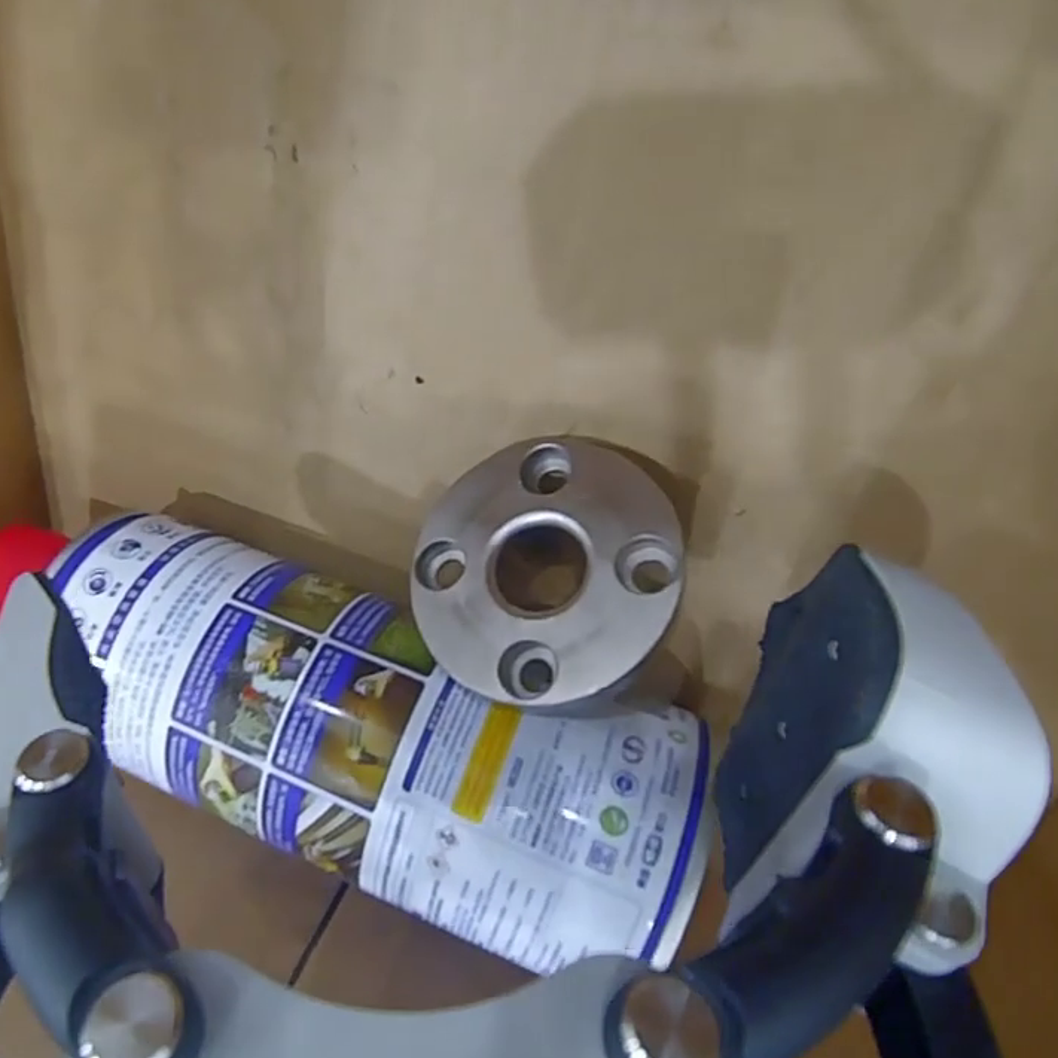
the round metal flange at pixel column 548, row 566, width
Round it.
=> 5 cm.
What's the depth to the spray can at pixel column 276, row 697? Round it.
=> 15 cm.
